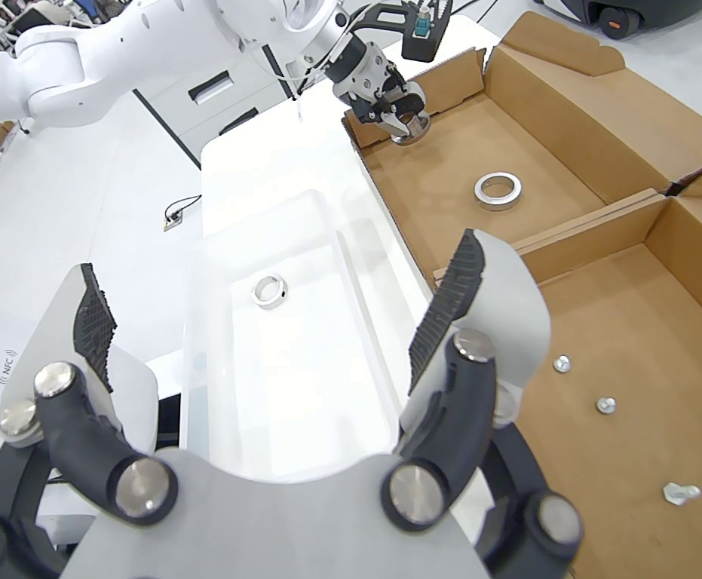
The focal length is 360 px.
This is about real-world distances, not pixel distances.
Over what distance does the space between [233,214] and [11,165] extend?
14.134ft

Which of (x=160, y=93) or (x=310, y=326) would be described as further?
(x=160, y=93)

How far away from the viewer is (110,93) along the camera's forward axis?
357 mm

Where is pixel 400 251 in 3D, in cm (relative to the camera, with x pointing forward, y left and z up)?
(46.4, -5.6, 4.7)

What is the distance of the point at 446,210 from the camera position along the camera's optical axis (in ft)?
1.548

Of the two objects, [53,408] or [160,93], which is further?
[160,93]

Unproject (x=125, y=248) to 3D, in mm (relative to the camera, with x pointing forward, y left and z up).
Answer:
(1796, 1247, 211)

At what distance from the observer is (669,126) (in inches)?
20.37

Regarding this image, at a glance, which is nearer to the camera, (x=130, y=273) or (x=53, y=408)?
(x=53, y=408)

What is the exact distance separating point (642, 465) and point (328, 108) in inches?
25.50

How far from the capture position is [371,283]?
1.498 ft

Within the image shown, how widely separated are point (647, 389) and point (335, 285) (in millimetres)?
312

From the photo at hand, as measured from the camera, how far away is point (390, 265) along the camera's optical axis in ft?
1.511

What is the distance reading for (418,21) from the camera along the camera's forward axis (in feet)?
1.119

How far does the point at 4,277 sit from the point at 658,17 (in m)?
3.687

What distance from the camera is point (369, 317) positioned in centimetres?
43.8

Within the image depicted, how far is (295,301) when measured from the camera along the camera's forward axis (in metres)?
0.478

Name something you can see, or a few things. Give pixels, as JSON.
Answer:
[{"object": "clear tray", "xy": [271, 213]}]
